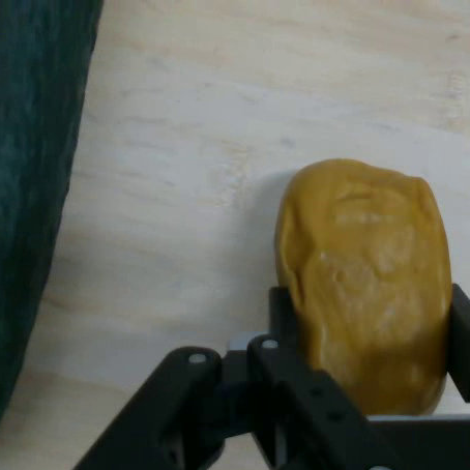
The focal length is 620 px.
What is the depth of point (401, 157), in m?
0.22
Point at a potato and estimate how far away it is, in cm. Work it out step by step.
Location: (366, 281)
Opposite edges: (287, 287), (451, 287)
Apparent size = 451 - 287 = 164 px
True size ≈ 4.6 cm
Depth = focal length · true size / apparent size = 620 · 4.6 / 164 = 17.4 cm
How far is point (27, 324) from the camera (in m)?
0.19
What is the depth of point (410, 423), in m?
0.12
